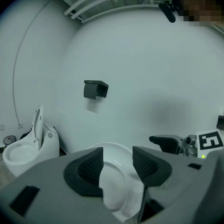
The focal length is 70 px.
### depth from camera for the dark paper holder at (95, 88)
0.450 m

